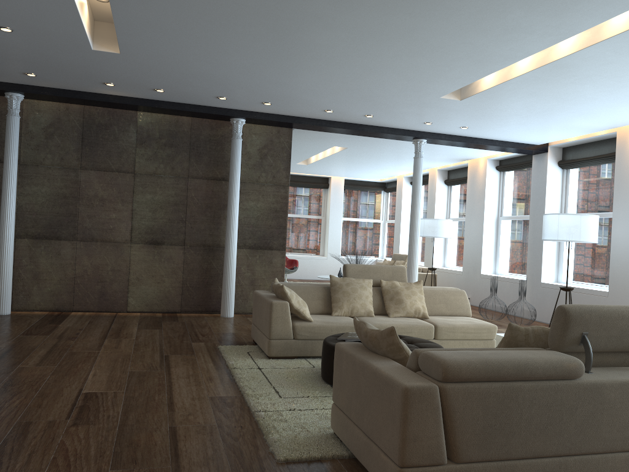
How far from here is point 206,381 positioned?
448cm

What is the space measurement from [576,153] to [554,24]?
5361mm

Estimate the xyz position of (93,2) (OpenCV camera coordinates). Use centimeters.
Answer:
(-205, -217, 505)

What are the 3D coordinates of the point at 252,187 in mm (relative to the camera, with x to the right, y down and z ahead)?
(-942, -736, 8312)

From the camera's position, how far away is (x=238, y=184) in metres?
7.96

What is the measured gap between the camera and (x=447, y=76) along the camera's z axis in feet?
18.8

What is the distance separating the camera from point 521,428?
2625 mm

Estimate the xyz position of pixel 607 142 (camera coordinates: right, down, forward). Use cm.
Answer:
(453, -145, 842)

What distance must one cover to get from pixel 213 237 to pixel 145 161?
1.46 m

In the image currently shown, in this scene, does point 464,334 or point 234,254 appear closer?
point 464,334

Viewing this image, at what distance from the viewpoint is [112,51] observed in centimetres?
555

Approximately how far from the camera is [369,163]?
12.6 m

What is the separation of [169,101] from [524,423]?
639 cm

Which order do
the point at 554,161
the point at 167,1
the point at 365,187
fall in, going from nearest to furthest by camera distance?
the point at 167,1 < the point at 554,161 < the point at 365,187

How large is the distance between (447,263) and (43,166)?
892cm

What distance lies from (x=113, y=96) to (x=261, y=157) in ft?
7.38

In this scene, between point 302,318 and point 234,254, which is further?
point 234,254

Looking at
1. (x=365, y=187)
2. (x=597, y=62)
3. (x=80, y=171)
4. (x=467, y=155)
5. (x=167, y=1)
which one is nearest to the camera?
(x=167, y=1)

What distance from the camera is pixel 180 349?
18.5 feet

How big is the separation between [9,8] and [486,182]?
8.87m

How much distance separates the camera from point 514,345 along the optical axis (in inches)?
120

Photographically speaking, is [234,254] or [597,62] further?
[234,254]

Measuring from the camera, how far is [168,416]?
141 inches
